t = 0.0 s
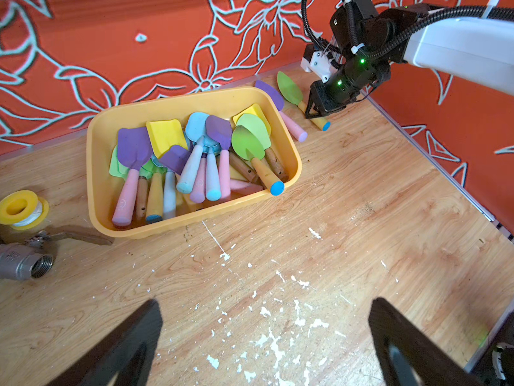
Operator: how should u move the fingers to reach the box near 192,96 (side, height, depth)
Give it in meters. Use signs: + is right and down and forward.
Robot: -0.146, -0.042, 0.413
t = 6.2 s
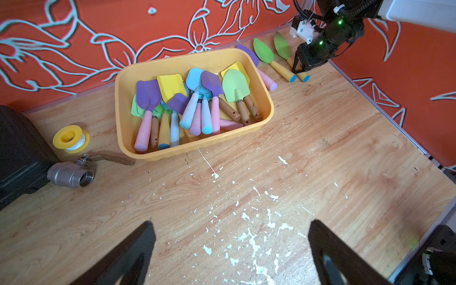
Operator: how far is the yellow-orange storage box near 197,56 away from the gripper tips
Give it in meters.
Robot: 0.439
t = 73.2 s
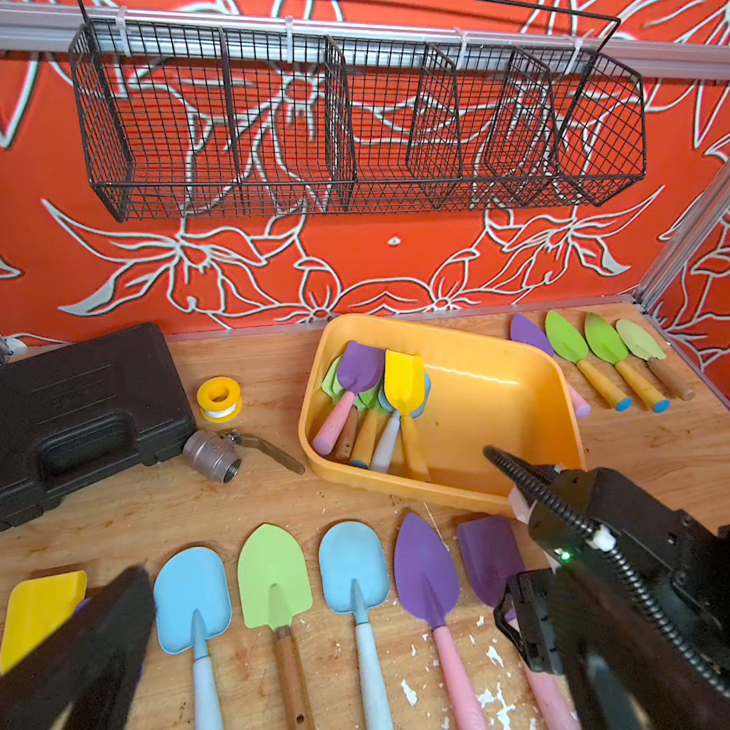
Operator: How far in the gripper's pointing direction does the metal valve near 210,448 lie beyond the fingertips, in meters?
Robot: 0.331
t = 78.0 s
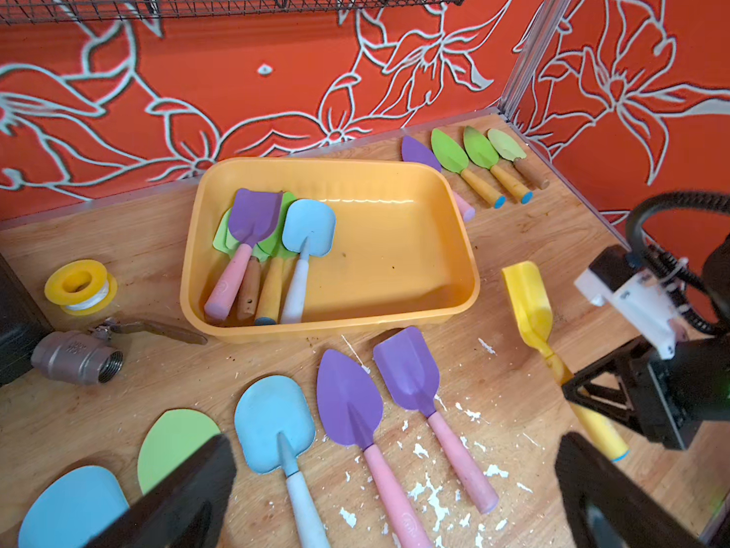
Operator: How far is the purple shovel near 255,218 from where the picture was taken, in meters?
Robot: 0.470
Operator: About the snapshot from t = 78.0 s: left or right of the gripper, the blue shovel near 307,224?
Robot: left
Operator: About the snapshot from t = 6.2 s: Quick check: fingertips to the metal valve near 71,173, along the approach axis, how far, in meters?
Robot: 0.191
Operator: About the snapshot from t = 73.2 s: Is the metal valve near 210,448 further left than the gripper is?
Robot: Yes
